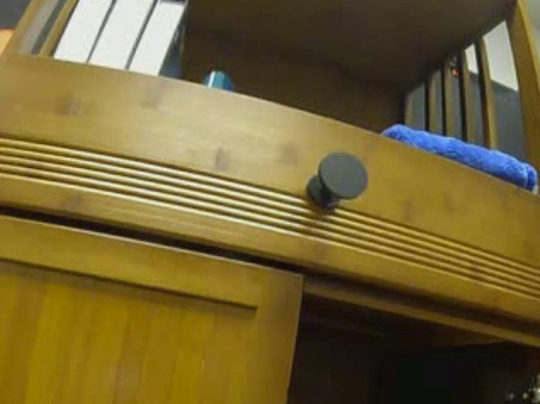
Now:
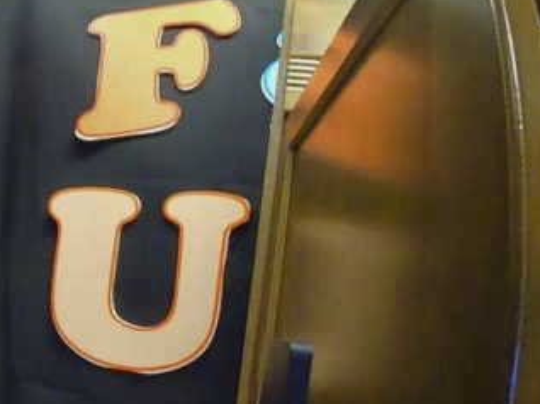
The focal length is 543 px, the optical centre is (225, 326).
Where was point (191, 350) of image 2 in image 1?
out of view
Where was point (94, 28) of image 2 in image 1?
out of view
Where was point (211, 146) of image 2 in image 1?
out of view
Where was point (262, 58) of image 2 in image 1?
hidden
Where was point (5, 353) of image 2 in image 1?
out of view
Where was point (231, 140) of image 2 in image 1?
out of view
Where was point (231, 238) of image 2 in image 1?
out of view
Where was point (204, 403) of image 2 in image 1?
out of view
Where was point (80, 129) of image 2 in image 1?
out of view
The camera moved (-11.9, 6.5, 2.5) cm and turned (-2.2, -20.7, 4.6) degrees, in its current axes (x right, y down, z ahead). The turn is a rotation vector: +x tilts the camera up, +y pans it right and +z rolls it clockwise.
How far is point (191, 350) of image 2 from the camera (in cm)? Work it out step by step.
Same point in image 1: out of view, so can't triangulate
Estimated depth ≈ 78.3 cm
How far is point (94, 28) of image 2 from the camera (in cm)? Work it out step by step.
Same point in image 1: out of view, so can't triangulate
Estimated depth ≈ 81.3 cm
